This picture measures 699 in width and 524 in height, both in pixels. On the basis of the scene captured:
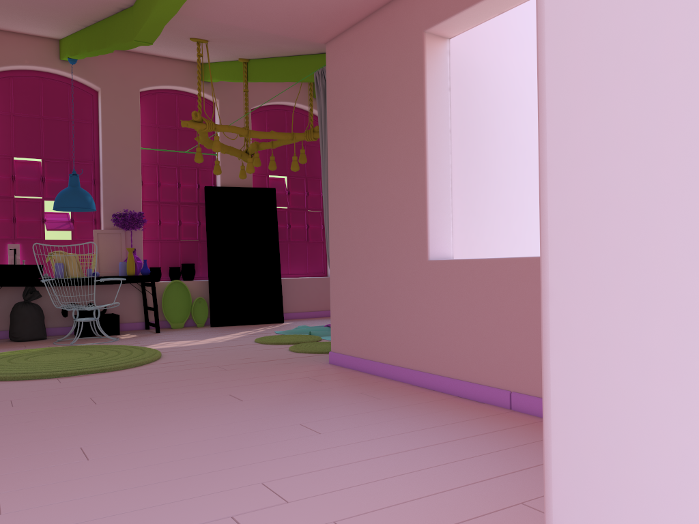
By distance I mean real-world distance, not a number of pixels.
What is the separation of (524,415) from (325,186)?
2.92 m

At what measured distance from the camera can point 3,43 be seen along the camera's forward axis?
8.10m

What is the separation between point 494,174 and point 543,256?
14.0 feet

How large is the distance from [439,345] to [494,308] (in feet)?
2.01

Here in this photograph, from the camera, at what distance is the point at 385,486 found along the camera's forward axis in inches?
96.1

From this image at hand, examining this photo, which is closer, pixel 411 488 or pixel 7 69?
pixel 411 488

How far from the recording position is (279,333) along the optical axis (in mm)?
8126

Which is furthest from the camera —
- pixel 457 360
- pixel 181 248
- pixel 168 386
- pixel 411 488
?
pixel 181 248

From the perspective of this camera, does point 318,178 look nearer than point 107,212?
No

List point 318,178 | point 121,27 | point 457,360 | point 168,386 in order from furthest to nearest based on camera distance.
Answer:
point 318,178 > point 121,27 > point 168,386 > point 457,360

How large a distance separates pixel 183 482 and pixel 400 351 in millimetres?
2388

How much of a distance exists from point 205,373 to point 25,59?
580 cm

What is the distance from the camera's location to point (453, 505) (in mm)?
2241

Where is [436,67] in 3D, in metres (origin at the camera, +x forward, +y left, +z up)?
(4.40, -0.63, 1.47)

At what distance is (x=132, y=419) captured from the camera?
3.62 metres

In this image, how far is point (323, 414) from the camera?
3.65 m

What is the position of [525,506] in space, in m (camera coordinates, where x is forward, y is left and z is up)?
(2.22, -0.65, -0.87)

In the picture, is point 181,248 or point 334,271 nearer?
point 334,271

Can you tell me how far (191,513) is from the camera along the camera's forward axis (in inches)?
86.8

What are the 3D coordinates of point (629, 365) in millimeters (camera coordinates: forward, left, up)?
(618, -286, -98)

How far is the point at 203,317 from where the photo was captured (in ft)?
30.6

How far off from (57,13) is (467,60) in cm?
391

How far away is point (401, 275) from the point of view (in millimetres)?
4624
